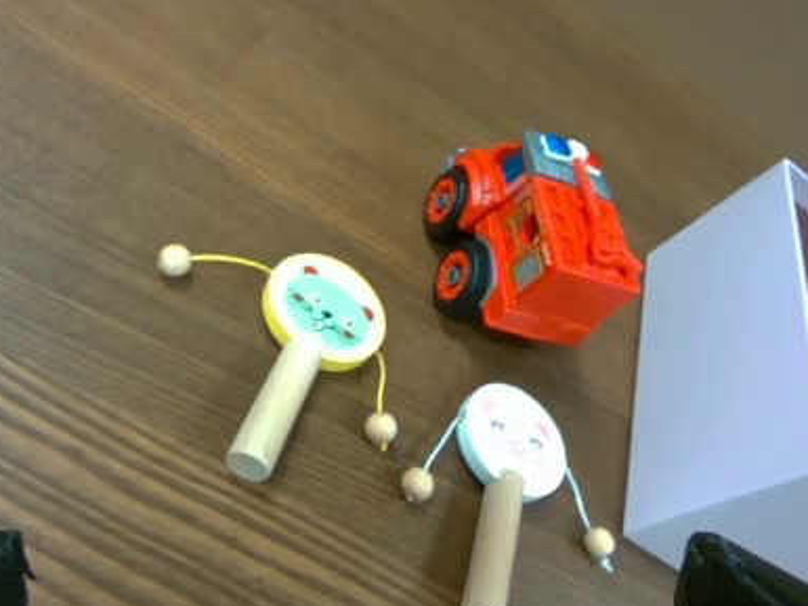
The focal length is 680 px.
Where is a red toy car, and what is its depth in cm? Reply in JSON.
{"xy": [538, 269], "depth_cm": 25.8}
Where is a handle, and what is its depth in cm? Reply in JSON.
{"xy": [259, 441], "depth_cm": 21.2}
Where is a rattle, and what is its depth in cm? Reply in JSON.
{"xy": [511, 441], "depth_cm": 27.3}
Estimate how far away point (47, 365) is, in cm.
21.2
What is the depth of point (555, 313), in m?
0.27
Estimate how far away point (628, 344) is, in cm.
36.1
